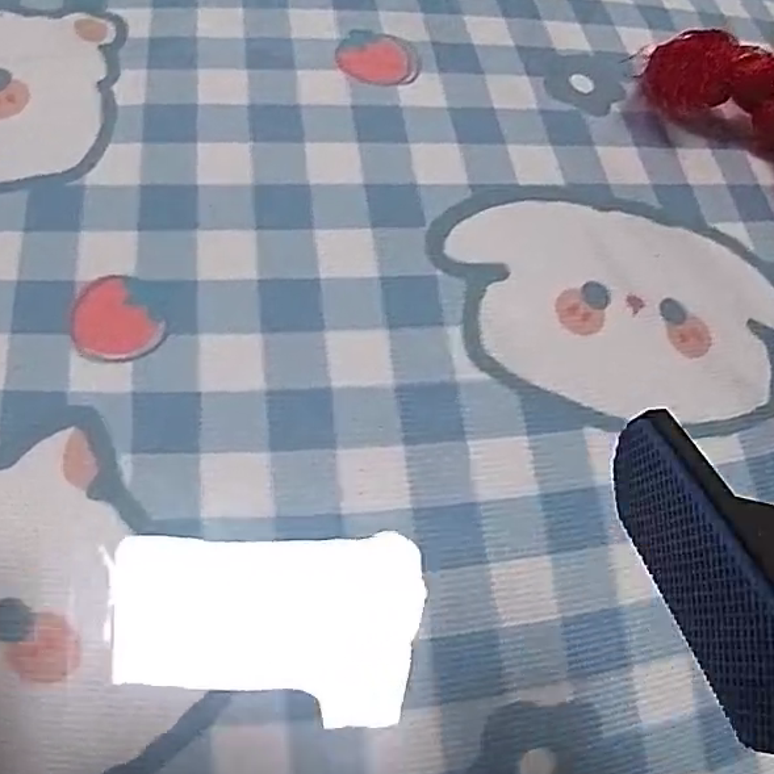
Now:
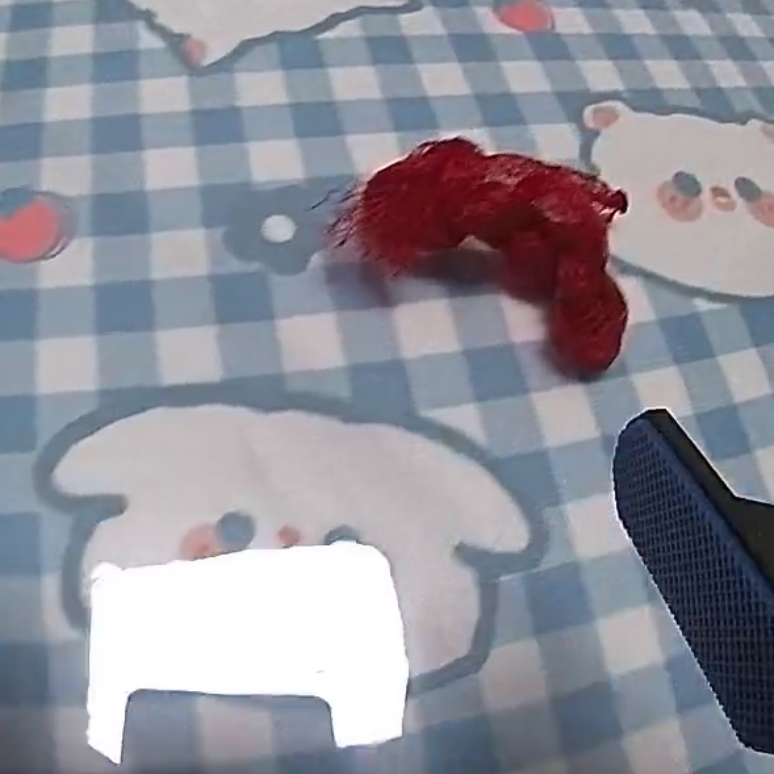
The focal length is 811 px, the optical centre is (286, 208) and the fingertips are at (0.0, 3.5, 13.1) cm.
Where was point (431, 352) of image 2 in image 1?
[706, 183]
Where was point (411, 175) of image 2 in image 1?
[685, 50]
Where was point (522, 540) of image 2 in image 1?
out of view
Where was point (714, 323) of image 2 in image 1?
out of view
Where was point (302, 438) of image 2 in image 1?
[633, 232]
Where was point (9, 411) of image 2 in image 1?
[395, 196]
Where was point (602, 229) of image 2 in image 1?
out of view
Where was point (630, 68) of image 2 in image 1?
out of view
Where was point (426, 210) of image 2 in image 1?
[702, 74]
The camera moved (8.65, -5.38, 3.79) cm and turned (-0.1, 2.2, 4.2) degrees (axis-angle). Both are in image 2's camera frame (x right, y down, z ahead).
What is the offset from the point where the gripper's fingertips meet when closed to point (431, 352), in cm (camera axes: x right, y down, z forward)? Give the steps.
Match in image 1: (706, 183)
Lens distortion: too large to triangulate
Estimated depth ≈ 19.9 cm
Right of the camera = (x - centre x) · depth / focal length = (431 - 286) · 19.9 / 811 = 3.6 cm
Down from the camera = (y - centre y) · depth / focal length = (352 - 208) · 19.9 / 811 = 3.5 cm
Offset = (right, down, depth) - fingertips = (3.6, 3.5, 19.9) - (0.0, 3.5, 13.1) = (3.6, 0.0, 6.8) cm
Would the fingertips close on that exact spot? no
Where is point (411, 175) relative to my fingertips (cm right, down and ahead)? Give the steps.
Match in image 1: (685, 50)
Lens distortion: too large to triangulate
Estimated depth ≈ 20.7 cm
Right of the camera = (x - centre x) · depth / focal length = (411 - 286) · 20.7 / 811 = 3.2 cm
Down from the camera = (y - centre y) · depth / focal length = (175 - 208) · 20.7 / 811 = -0.8 cm
Offset = (right, down, depth) - fingertips = (3.2, -0.8, 20.7) - (0.0, 3.5, 13.1) = (3.2, -4.3, 7.6) cm
Would the fingertips close on that exact spot? no
